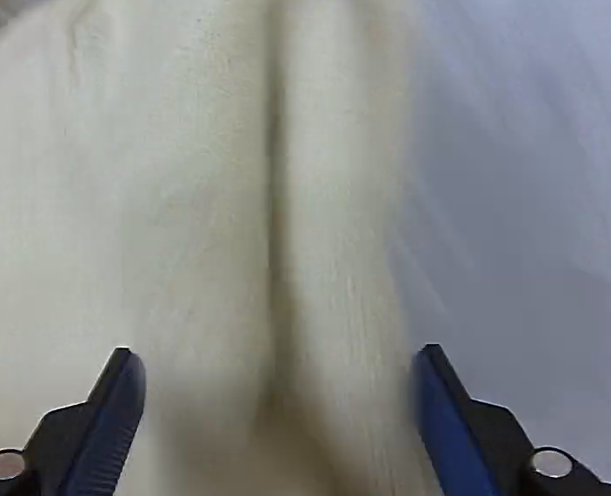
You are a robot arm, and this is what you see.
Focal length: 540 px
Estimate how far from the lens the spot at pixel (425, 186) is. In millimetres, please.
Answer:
About 242 millimetres.
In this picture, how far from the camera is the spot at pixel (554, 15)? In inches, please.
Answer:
It's roughly 9.5 inches from the lens.
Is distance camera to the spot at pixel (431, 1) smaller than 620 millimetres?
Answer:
yes
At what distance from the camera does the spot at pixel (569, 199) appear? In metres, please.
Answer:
About 0.200 metres from the camera.
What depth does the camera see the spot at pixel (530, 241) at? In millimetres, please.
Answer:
It's roughly 203 millimetres from the lens.
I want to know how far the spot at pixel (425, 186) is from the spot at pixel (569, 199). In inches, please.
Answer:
2.7 inches or so.
